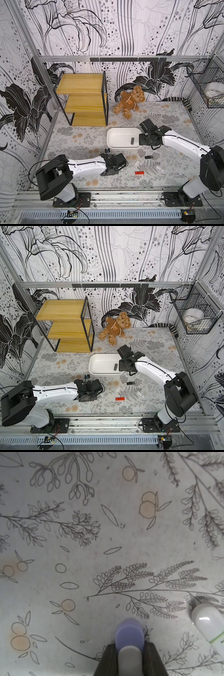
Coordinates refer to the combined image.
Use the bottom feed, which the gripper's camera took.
Give me the range from the camera to point (207, 463).
[A] 0.133 m
[B] 0.068 m
[C] 0.035 m
[D] 0.258 m
=> B
Find the depth of point (15, 532).
[A] 0.085 m
[B] 0.120 m
=> A
Measure how far the purple cap at (128, 635) and point (171, 657) are from each other.
[A] 0.058 m
[B] 0.021 m
[C] 0.035 m
[D] 0.013 m
=> C
Range to point (193, 667)?
[A] 0.089 m
[B] 0.130 m
[C] 0.190 m
[D] 0.278 m
=> A
What's the 3D distance point (15, 532) to point (68, 481)?
[A] 0.064 m
[B] 0.039 m
=> B
Less than 0.2 m between the lens and the purple cap at (128, 635)?
[A] No
[B] Yes
=> B
